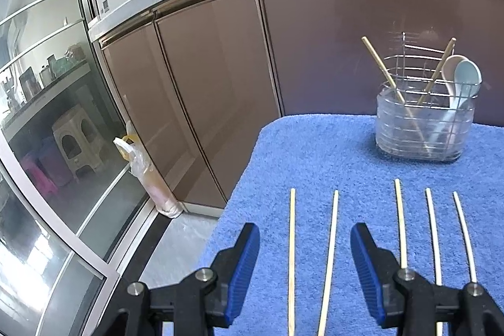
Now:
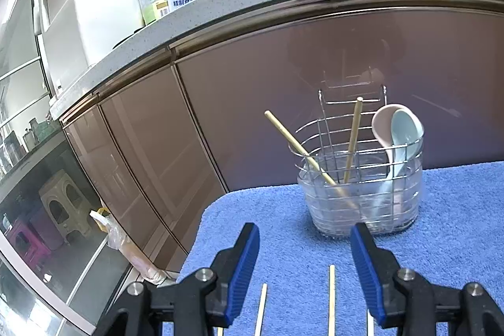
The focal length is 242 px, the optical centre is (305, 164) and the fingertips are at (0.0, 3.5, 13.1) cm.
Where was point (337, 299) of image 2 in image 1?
[404, 206]
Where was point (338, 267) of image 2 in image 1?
[401, 181]
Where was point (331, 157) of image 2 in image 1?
[403, 89]
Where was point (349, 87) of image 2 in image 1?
[410, 40]
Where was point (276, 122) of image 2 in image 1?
[370, 47]
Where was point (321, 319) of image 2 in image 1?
[391, 223]
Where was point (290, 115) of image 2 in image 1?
[362, 50]
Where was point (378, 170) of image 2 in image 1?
[442, 103]
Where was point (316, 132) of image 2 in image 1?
[393, 65]
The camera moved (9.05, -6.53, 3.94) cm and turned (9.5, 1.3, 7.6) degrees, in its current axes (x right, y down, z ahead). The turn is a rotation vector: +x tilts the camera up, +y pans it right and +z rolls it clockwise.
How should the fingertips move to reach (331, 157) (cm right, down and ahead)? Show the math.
In image 1: (403, 89)
Lens distortion: too large to triangulate
Depth by eye ≈ 29.1 cm
Right of the camera = (x - centre x) · depth / focal length = (331 - 305) · 29.1 / 242 = 3.1 cm
Down from the camera = (y - centre y) · depth / focal length = (157 - 164) · 29.1 / 242 = -0.8 cm
Offset = (right, down, depth) - fingertips = (3.1, -0.8, 29.1) - (0.0, 3.5, 13.1) = (3.1, -4.3, 16.0) cm
Would the fingertips close on that exact spot? no
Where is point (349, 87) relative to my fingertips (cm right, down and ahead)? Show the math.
In image 1: (410, 40)
Lens distortion: too large to triangulate
Depth by eye ≈ 32.9 cm
Right of the camera ≈ 6.2 cm
Down from the camera ≈ -10.9 cm
Offset = (right, down, depth) - fingertips = (6.2, -10.9, 32.9) - (0.0, 3.5, 13.1) = (6.2, -14.4, 19.8) cm
Would the fingertips close on that exact spot? no
